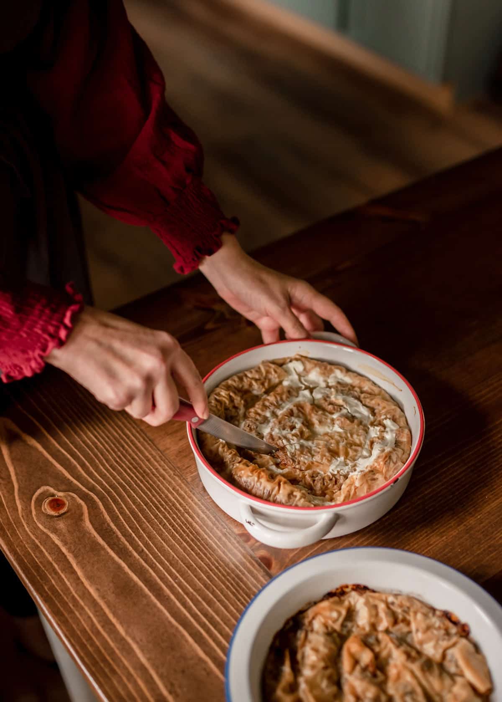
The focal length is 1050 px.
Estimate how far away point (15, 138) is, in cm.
111.9
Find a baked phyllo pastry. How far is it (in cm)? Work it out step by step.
Pixel: (308, 432)
Opposite edges: (201, 434), (409, 442)
Size in the image = √((409 - 201)² + (442 - 434)²) = 208 px
Real size ≈ 20.0 cm
Depth = focal length · real size / size in the image = 1050 · 20.0 / 208 = 101.0 cm
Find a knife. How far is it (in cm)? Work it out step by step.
Pixel: (222, 430)
Opposite edges: (178, 410), (274, 452)
Size in the image = √((274 - 178)² + (452 - 410)²) = 105 px
Real size ≈ 9.8 cm
Depth = focal length · real size / size in the image = 1050 · 9.8 / 105 = 98.0 cm
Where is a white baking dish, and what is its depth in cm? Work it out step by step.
Pixel: (312, 517)
Opposite edges: (265, 542), (364, 351)
Size in the image = √((364 - 265)² + (542 - 351)²) = 215 px
Real size ≈ 19.4 cm
Depth = focal length · real size / size in the image = 1050 · 19.4 / 215 = 94.7 cm
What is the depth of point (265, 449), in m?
0.993
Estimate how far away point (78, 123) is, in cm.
113.0
